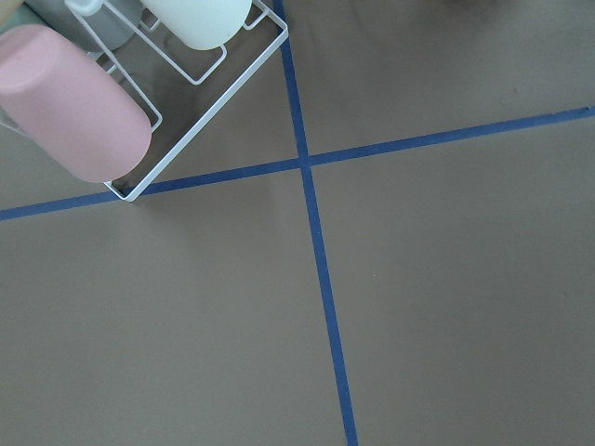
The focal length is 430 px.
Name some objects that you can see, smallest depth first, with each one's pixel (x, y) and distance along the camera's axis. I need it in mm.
1. pink cup: [61, 98]; 279 mm
2. white cup: [200, 24]; 317 mm

